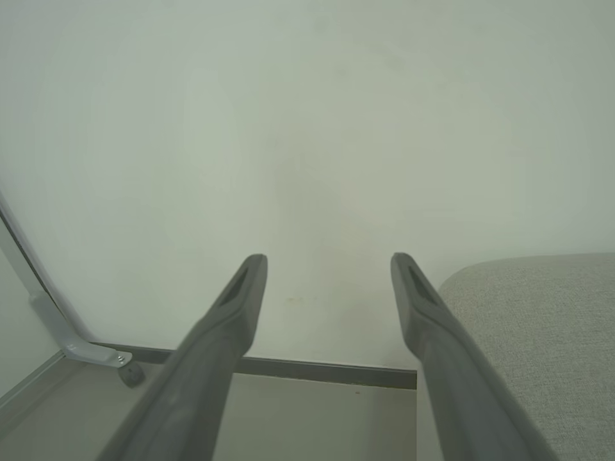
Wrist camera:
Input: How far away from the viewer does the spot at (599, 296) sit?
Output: Roughly 25.1 centimeters.
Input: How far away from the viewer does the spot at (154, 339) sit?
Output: Roughly 78.0 centimeters.
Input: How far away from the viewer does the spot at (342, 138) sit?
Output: Roughly 43.6 centimeters.
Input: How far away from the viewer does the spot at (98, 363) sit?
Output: Roughly 77.0 centimeters.
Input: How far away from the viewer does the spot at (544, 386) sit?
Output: Roughly 19.4 centimeters.
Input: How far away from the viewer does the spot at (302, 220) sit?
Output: Roughly 50.9 centimeters.
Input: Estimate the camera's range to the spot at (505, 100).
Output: Roughly 34.9 centimeters.
